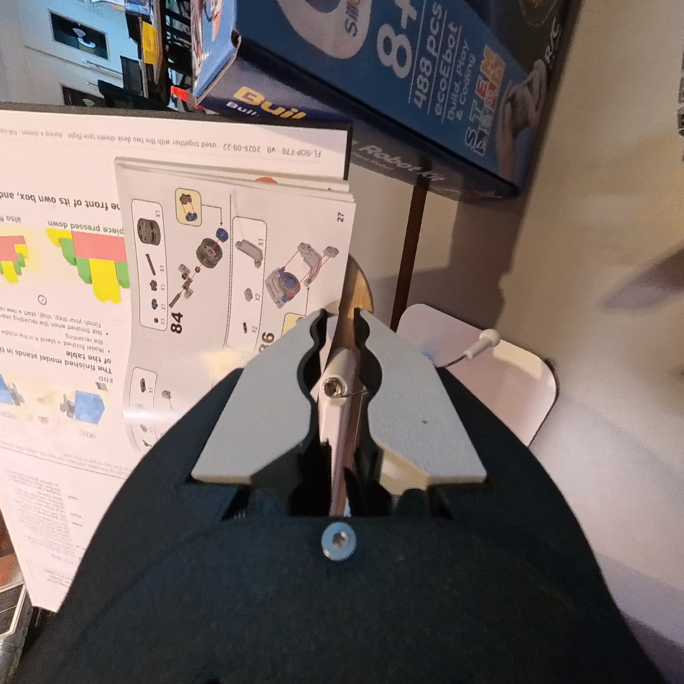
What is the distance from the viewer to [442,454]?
0.067 meters

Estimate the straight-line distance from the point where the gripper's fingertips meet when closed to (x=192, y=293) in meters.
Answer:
0.086

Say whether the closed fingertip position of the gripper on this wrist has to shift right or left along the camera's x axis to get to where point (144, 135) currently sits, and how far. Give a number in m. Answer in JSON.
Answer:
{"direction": "left", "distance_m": 0.098}

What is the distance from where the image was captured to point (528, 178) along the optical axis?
0.223 meters

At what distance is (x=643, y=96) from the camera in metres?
0.170

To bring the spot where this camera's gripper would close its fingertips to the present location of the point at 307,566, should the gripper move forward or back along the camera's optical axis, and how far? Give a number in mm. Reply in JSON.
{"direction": "back", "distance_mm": 105}

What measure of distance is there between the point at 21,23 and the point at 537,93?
8.025 meters

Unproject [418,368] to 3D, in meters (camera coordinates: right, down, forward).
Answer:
(0.025, 0.009, 0.094)

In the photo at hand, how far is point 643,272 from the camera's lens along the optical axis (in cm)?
17.6

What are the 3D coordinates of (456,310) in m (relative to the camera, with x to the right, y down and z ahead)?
(0.113, -0.031, 0.283)

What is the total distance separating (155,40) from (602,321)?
446.0 cm

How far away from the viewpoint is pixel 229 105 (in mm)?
129

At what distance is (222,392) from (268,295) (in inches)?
2.86

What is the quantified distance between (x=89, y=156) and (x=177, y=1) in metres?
6.625

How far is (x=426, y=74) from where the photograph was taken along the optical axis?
0.141 metres

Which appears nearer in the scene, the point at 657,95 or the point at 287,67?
the point at 287,67

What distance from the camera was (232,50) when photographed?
0.097 metres

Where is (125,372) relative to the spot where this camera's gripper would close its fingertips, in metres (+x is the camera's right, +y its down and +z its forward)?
(-0.143, 0.035, 0.038)

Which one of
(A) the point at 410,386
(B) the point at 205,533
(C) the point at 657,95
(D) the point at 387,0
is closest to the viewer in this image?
(B) the point at 205,533

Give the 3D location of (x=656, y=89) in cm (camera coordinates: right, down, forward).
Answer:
(18.1, -14.6, 16.6)

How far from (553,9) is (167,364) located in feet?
1.085

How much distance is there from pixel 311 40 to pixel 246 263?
9.0 centimetres

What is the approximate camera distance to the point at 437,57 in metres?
0.141

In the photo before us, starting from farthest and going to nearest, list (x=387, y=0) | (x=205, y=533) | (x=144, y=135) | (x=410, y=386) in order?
(x=144, y=135) > (x=387, y=0) > (x=410, y=386) > (x=205, y=533)

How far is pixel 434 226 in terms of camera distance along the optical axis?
0.971ft

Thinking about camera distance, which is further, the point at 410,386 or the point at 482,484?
the point at 410,386

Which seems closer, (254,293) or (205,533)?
(205,533)
